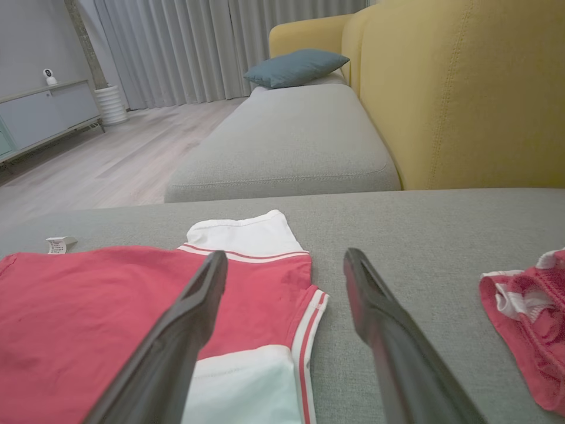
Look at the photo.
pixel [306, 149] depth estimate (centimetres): 70.1
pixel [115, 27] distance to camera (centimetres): 344.2
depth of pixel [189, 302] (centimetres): 8.1
